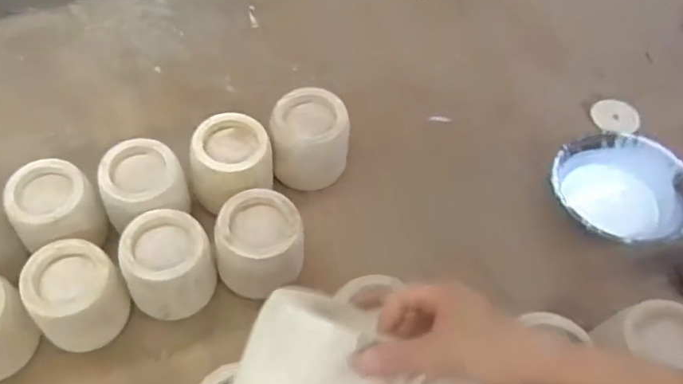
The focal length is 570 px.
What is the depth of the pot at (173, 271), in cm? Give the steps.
Edges: (165, 208), (165, 321)
True size: about 17.2 cm
Size in the image = 321 - 208 = 113 px
Depth = focal length * true size / size in the image = 570 * 17.2 / 113 = 86.8 cm
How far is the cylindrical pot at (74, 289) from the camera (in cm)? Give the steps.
Edges: (74, 239), (74, 353)
True size: about 16.9 cm
Size in the image = 353 - 239 = 114 px
Depth = focal length * true size / size in the image = 570 * 16.9 / 114 = 84.5 cm
